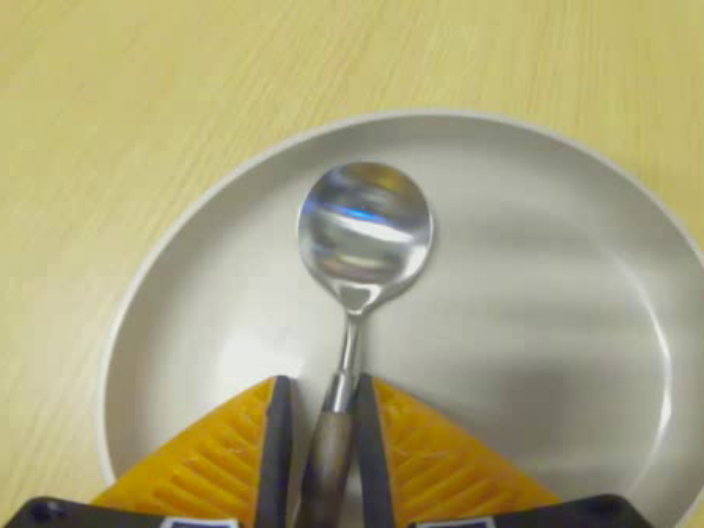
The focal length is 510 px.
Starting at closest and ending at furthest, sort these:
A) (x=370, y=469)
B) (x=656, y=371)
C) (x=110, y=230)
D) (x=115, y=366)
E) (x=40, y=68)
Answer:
(x=370, y=469), (x=115, y=366), (x=656, y=371), (x=110, y=230), (x=40, y=68)

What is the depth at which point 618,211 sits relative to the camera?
176 mm

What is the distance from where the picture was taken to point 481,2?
236mm

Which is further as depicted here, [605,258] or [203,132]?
[203,132]

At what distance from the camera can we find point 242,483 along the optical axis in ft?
0.32

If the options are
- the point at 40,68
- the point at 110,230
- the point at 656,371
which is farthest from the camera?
the point at 40,68

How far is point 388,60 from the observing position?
22.0cm

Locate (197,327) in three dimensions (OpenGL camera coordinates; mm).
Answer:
(-51, -25, -165)

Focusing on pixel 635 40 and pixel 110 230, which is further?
pixel 635 40

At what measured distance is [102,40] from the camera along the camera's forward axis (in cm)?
21.9

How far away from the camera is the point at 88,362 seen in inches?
6.65

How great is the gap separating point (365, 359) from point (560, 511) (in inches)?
3.94

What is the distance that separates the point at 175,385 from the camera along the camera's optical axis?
15.8 centimetres

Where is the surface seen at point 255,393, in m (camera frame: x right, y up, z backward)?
(-0.027, -0.043, -0.142)

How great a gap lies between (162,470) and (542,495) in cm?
7.8

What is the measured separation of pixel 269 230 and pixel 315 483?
0.10 meters

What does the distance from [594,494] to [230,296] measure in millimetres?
153

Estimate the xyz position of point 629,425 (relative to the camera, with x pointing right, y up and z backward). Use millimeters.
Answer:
(100, -72, -161)

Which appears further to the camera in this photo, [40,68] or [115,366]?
[40,68]

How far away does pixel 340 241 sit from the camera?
172 mm

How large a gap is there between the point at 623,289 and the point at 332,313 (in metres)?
0.11

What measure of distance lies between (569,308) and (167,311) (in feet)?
0.46

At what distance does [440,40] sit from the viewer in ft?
0.74
